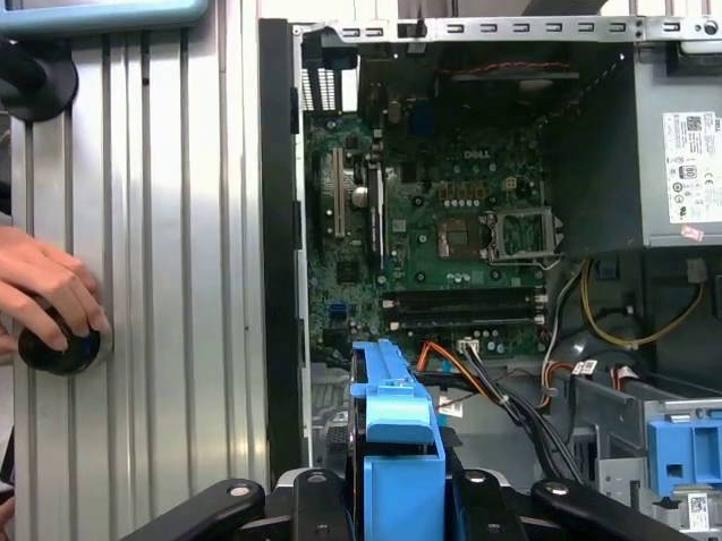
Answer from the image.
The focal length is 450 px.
I want to know how far the spot at (617, 186) is from the camera.
Answer: I'd estimate 33.7 centimeters.
What is the true 3D distance from the spot at (149, 269) to the spot at (212, 406)?
Answer: That's roughly 15.4 centimeters.
What's the front-to-back distance from the spot at (657, 406) to the spot at (212, 406), relative to the camera?
Answer: Estimated 15.0 centimeters.
Range to the spot at (281, 116)?
Answer: The camera is 28.9 centimeters from the spot at (281, 116).
In this image, is the spot at (681, 201) over 64 centimeters away from the camera?
Answer: No.
60 centimeters — is the spot at (149, 269) closer than that to the camera?
Answer: Yes.
Please report the distance between the lens and the spot at (405, 152).
Answer: 44.9 centimeters or so.
Estimate, in the real 3D scene, the distance from the spot at (657, 406) to the spot at (281, 116).
Answer: About 31.6 centimeters apart.
